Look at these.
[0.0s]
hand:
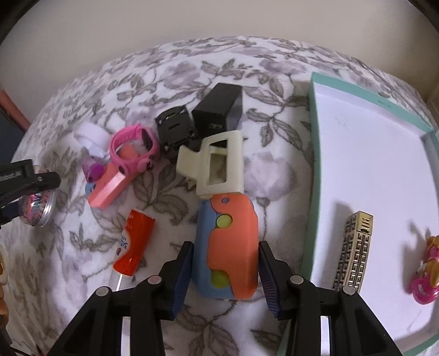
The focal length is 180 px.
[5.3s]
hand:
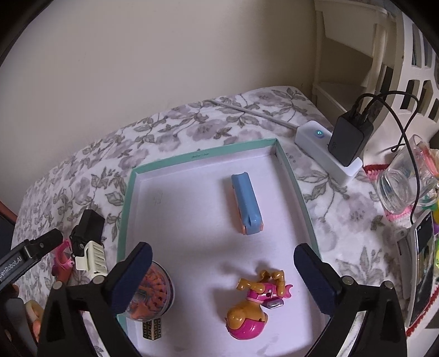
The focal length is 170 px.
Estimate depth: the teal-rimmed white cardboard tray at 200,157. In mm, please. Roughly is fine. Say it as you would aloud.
Two hundred fifty millimetres
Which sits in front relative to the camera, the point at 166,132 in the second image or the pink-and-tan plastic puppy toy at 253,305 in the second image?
The pink-and-tan plastic puppy toy at 253,305 in the second image
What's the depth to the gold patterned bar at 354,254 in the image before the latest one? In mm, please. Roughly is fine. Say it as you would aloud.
Eighty-eight millimetres
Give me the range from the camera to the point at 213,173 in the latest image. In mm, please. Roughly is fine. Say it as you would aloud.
Two hundred forty-nine millimetres
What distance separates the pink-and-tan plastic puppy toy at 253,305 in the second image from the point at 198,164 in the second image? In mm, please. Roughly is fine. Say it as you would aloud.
Two hundred two millimetres
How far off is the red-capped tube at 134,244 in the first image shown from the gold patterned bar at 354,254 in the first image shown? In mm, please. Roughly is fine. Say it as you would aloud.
One hundred fifty-five millimetres
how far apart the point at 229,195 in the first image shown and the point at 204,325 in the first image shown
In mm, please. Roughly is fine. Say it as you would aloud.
Ninety-eight millimetres
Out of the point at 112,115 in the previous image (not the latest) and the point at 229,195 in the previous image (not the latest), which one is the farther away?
The point at 112,115 in the previous image (not the latest)
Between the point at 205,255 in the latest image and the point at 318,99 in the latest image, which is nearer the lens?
The point at 205,255 in the latest image
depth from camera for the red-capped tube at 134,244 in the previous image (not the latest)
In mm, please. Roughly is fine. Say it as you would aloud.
One hundred seventeen millimetres
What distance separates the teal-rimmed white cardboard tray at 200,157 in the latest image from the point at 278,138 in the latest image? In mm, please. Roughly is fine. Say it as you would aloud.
One hundred thirty-four millimetres
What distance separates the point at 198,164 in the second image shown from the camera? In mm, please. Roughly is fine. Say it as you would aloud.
Two hundred fifty-eight millimetres
